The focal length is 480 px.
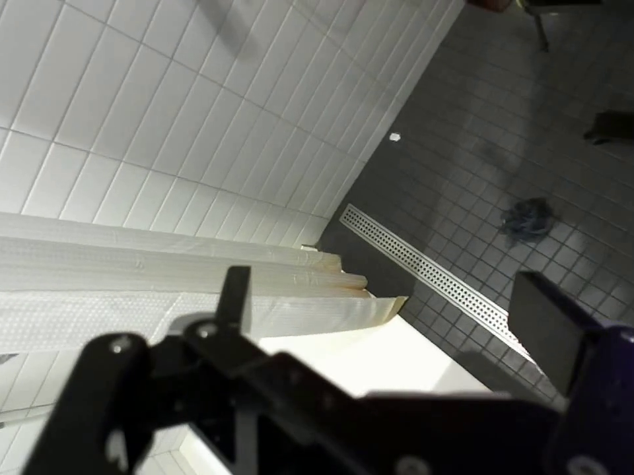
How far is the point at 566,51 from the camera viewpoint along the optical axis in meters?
1.469

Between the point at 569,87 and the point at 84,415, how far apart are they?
5.395 feet

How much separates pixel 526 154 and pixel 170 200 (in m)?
1.054

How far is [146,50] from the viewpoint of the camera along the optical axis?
886 millimetres

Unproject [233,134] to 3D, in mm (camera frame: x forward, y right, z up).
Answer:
(1182, -206, 254)

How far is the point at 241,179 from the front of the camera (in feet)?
4.264

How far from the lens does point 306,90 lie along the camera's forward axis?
1286 mm

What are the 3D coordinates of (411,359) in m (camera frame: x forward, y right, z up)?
(1.592, 0.305, -0.399)

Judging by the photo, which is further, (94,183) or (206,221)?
(206,221)

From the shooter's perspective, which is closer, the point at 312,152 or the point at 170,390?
the point at 170,390

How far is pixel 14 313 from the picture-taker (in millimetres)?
600

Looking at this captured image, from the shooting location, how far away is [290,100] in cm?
126.6

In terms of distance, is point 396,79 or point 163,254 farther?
point 396,79

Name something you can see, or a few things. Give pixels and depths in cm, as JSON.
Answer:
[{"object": "floor drain", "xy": [438, 282], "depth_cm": 159.2}]

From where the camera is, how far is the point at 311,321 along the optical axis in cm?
120.2

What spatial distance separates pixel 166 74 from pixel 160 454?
1.536 m

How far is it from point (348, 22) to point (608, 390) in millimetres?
1298

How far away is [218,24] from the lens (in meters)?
0.970
